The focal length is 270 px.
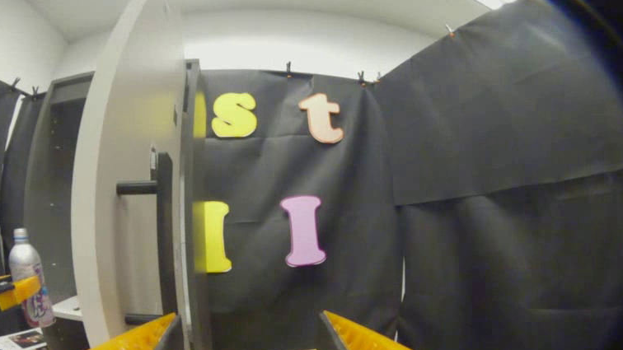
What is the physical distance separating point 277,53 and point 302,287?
1246 millimetres

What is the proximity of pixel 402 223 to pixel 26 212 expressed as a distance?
1.283m

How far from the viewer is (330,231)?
40.43 inches

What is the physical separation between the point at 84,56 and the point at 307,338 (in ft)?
7.200

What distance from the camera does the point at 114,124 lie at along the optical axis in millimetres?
131

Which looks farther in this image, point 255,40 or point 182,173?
point 255,40

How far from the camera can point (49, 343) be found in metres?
0.235

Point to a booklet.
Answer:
(21,342)

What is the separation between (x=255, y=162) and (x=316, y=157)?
0.257 m

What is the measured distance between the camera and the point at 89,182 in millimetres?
101

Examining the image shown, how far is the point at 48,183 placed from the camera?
1.276 ft

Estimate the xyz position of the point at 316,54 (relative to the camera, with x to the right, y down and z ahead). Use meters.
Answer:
(0.066, -0.736, 1.296)

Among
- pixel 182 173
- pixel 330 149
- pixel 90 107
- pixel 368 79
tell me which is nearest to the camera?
pixel 90 107

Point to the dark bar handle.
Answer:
(163,235)

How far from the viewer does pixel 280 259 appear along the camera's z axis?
93.4cm

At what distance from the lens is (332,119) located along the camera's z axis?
117.0 centimetres

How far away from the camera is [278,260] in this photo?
3.053 ft

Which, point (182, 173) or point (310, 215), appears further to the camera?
point (310, 215)

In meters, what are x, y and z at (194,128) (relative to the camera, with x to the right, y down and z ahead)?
(-0.216, -0.108, 0.457)
